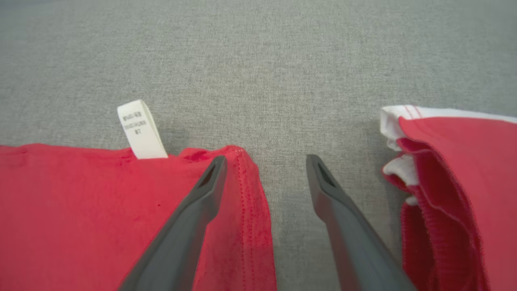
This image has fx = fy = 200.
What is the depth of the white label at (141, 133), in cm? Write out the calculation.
True size ≈ 3.3 cm
Edge pixels: (130, 102), (151, 158)
Size in pixels = √((151 - 130)² + (158 - 102)²) = 60 px
Distance = focal length · true size / size in pixels = 200 · 3.3 / 60 = 11.0 cm
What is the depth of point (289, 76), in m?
0.152
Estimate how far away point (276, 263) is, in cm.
11.2
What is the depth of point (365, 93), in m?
0.146
